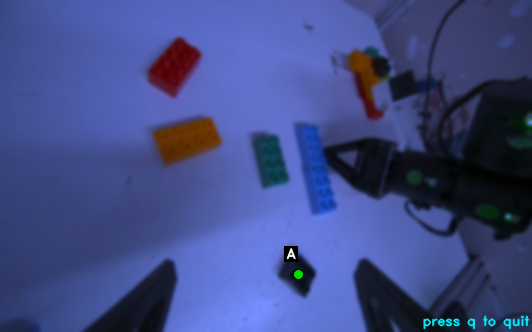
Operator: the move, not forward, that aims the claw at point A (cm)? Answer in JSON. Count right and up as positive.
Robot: {"right_cm": 3.8, "up_cm": -11.5}
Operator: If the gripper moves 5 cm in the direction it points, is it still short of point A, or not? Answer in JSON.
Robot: {"estimate": true}
